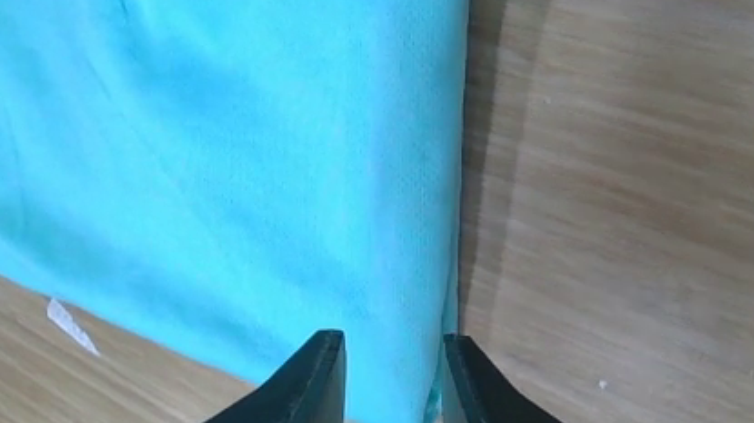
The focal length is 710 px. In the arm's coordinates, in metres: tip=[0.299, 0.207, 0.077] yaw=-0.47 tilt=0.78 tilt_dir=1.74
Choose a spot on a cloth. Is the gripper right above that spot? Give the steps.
Cloth: pixel (200, 28)
Spot straight below the gripper: (506, 275)
Gap right in the image: about -0.094 m
Gap up in the image: about 0.068 m
Image right, in the arm's axes = (cos(yaw), sin(yaw)) = (cos(-0.47), sin(-0.47)) = (0.892, -0.453)
Image up, in the arm's axes = (-sin(yaw), cos(yaw)) = (0.453, 0.892)
Move = gap right * image right + gap up * image up = -0.094 * (0.892, -0.453) + 0.068 * (0.453, 0.892) = (-0.053, 0.103) m
Target = tip + move = (0.299, 0.207) + (-0.053, 0.103) = (0.246, 0.310) m
Distance to move = sqrt((-0.053)^2 + 0.103^2) = 0.116 m
Lined up (within 0.02 m)? 0.116 >= 0.02, so no
